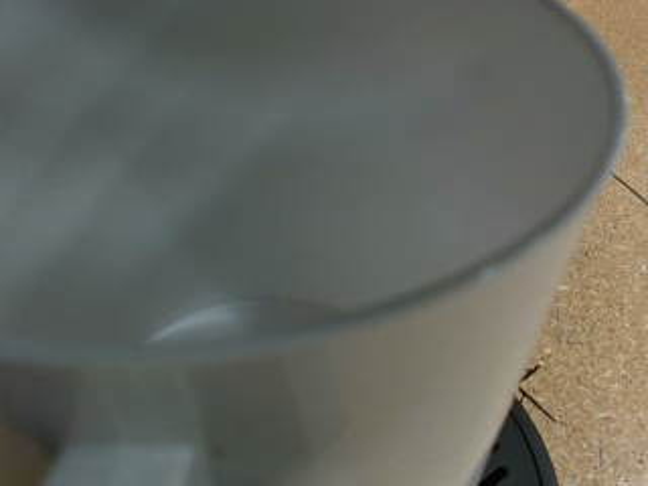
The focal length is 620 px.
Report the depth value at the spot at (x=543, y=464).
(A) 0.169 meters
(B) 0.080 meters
A

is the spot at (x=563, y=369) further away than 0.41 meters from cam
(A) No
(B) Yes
A

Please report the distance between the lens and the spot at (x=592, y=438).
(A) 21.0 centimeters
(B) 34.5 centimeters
A

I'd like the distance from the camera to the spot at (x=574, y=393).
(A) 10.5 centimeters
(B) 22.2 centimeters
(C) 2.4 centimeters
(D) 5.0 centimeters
B

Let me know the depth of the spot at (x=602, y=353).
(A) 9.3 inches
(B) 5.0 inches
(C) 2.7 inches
A

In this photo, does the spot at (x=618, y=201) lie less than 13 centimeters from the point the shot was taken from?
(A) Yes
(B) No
B

